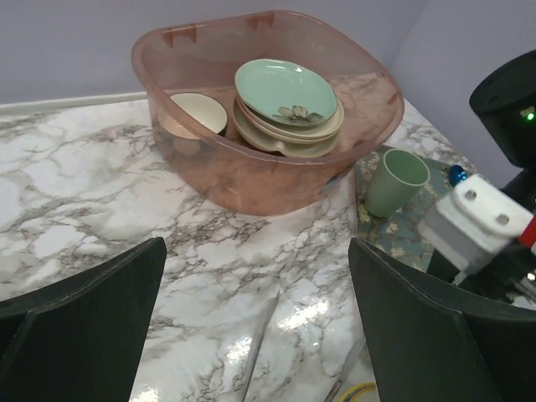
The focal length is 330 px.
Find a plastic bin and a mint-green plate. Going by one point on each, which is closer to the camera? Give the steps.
Plastic bin: pixel (193, 58), depth ≈ 54.1 cm
Mint-green plate: pixel (283, 91), depth ≈ 61.9 cm
Depths: 54.1 < 61.9
Answer: plastic bin
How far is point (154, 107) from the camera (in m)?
0.45
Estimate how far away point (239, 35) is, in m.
0.58
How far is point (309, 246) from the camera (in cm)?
51.2
